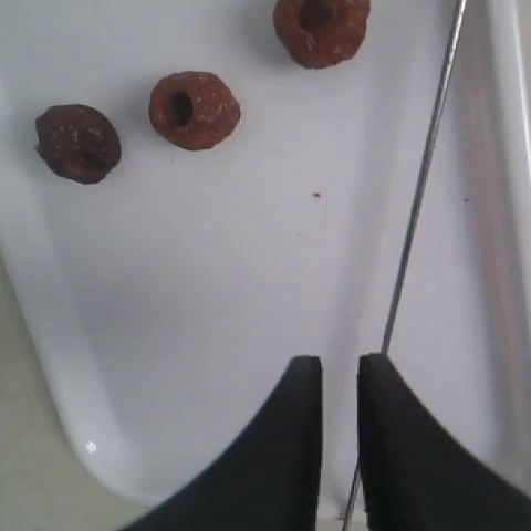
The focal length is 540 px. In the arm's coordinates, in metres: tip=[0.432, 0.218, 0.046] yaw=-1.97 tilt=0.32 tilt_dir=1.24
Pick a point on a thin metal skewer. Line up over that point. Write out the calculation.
Thin metal skewer: pixel (455, 32)
Going straight down, the gripper lands at: (396, 282)
Offset right in the picture: about 0.010 m
Offset up in the picture: about 0.075 m
Picture right, in the arm's axes = (cos(yaw), sin(yaw)) = (cos(-1.97), sin(-1.97)) = (-0.389, -0.921)
Picture up, in the arm's axes = (-sin(yaw), cos(yaw)) = (0.921, -0.389)
Move = offset right * picture right + offset up * picture up = 0.010 * (-0.389, -0.921) + 0.075 * (0.921, -0.389) = (0.065, -0.038) m
Target = tip + move = (0.432, 0.218) + (0.065, -0.038) = (0.497, 0.180) m
Distance to move = sqrt(0.065^2 + (-0.038)^2) = 0.075 m
Already lined up (within 0.02 m)? 0.075 >= 0.02, so no
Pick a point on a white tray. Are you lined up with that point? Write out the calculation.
White tray: pixel (173, 281)
Going straight down, the gripper lands at: (396, 282)
Offset right in the picture: about -0.083 m
Offset up in the picture: about -0.013 m
Picture right, in the arm's axes = (cos(yaw), sin(yaw)) = (cos(-1.97), sin(-1.97)) = (-0.389, -0.921)
Picture up, in the arm's axes = (-sin(yaw), cos(yaw)) = (0.921, -0.389)
Move = offset right * picture right + offset up * picture up = -0.083 * (-0.389, -0.921) + (-0.013) * (0.921, -0.389) = (0.020, 0.082) m
Target = tip + move = (0.432, 0.218) + (0.020, 0.082) = (0.452, 0.300) m
Distance to move = sqrt(0.020^2 + 0.082^2) = 0.084 m
Lined up (within 0.02 m)? 0.084 >= 0.02, so no
